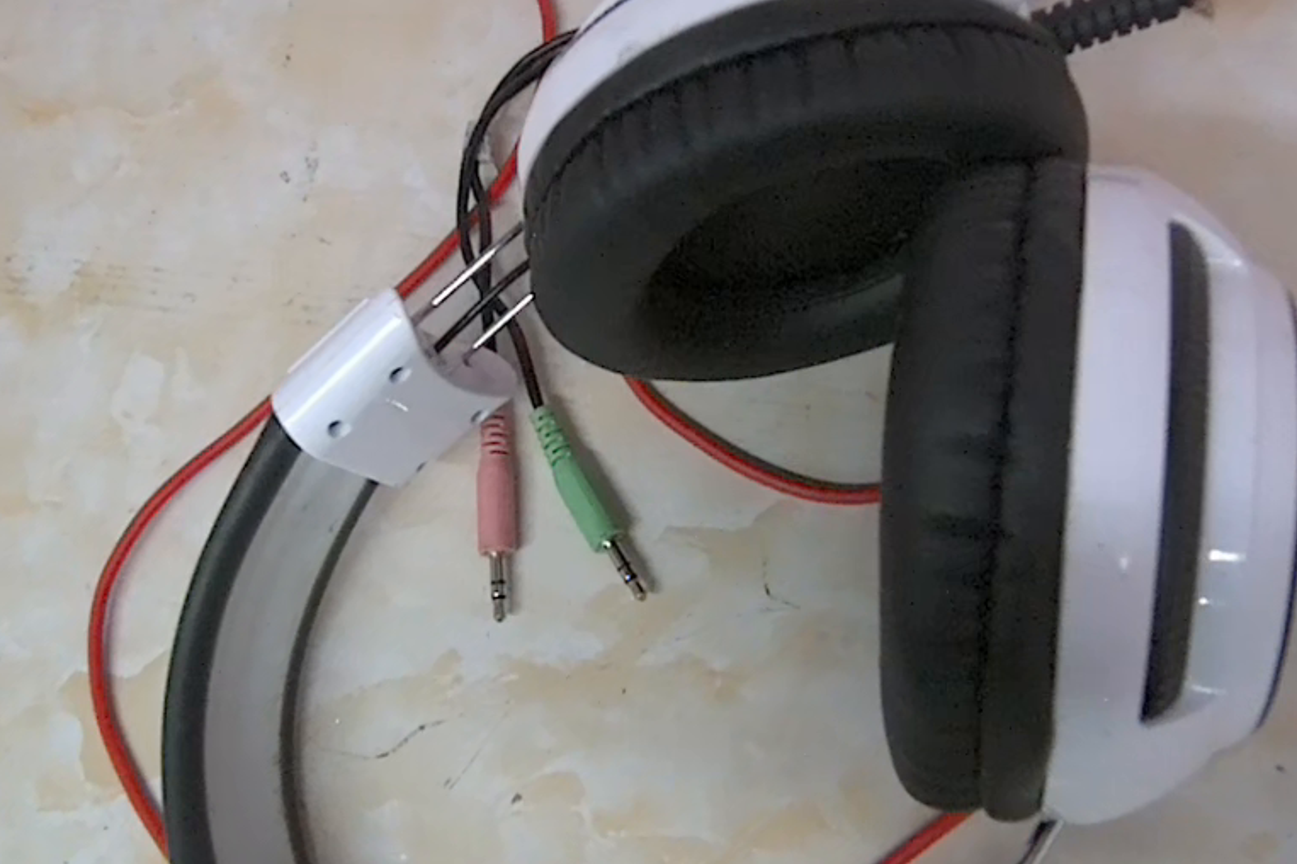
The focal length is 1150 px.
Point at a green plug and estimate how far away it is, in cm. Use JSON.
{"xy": [556, 443], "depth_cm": 26.0}
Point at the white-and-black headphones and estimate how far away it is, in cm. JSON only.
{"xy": [884, 53], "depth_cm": 17.0}
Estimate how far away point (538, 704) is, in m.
0.25
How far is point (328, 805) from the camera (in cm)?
25.5
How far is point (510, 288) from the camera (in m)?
0.28
